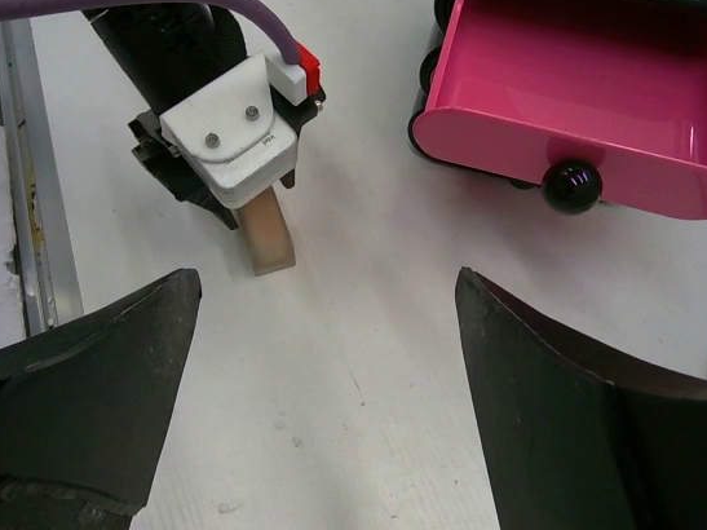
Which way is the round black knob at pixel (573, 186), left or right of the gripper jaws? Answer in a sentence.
Compared with the jaws, the round black knob at pixel (573, 186) is off to the right.

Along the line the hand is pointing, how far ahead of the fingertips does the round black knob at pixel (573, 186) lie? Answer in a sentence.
The along-axis distance from the fingertips to the round black knob at pixel (573, 186) works out to 3.8 inches.

